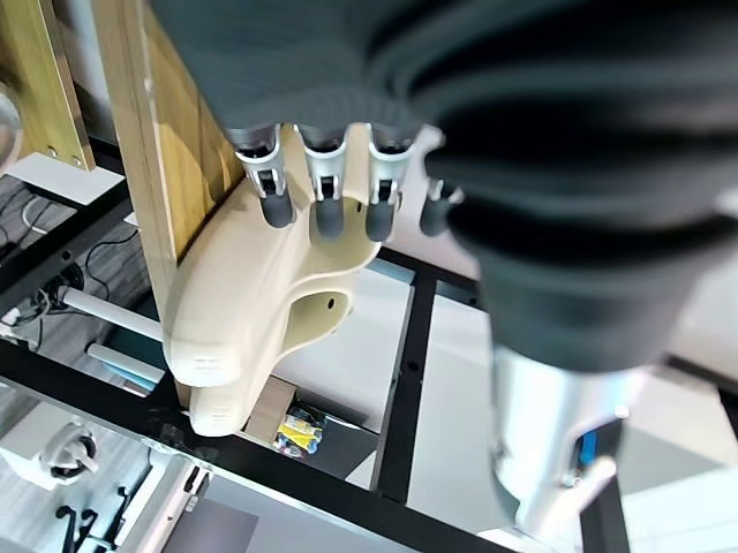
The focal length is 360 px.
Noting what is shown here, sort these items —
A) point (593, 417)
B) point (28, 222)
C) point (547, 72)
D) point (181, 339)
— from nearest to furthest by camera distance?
point (547, 72) < point (593, 417) < point (181, 339) < point (28, 222)

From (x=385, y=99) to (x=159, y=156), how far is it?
0.111 meters

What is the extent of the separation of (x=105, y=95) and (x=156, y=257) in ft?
1.028

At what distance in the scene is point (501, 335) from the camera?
66 millimetres

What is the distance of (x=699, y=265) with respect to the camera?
4.2 centimetres

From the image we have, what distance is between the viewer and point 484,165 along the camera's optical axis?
5.0 cm

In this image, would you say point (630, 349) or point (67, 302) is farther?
point (67, 302)

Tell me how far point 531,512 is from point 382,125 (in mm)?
171

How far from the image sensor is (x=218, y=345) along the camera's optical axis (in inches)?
6.15

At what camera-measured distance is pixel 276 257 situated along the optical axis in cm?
17.2

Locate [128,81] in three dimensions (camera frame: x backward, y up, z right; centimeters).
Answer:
(-12.1, 7.4, -8.4)

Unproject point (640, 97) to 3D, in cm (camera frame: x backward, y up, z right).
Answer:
(-3.6, 2.1, 2.7)

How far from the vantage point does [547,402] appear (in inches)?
2.75

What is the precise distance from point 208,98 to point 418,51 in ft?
0.149

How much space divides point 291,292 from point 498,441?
140 mm

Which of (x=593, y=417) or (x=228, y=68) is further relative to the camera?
(x=593, y=417)

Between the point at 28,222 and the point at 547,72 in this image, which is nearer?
the point at 547,72

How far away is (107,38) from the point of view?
114mm

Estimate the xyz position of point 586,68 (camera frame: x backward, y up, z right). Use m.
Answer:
(-0.036, 0.024, 0.022)

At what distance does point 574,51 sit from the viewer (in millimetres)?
37

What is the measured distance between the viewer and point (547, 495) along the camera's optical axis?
14.0 cm

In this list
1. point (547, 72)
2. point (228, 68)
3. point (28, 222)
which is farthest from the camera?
point (28, 222)

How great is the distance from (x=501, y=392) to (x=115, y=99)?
0.165 metres
